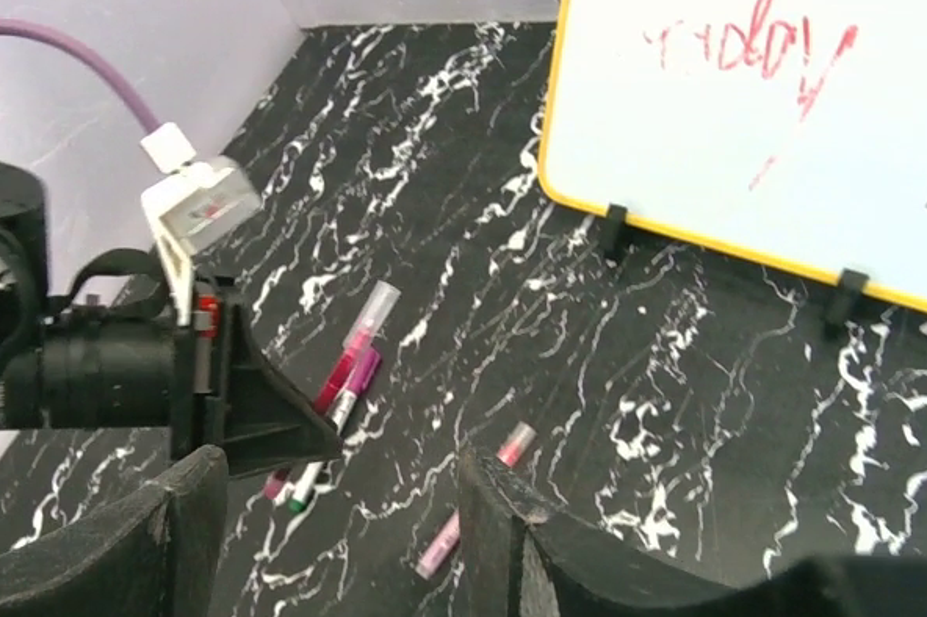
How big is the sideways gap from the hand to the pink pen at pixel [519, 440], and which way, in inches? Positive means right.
+4.1

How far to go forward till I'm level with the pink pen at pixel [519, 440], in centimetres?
17.5

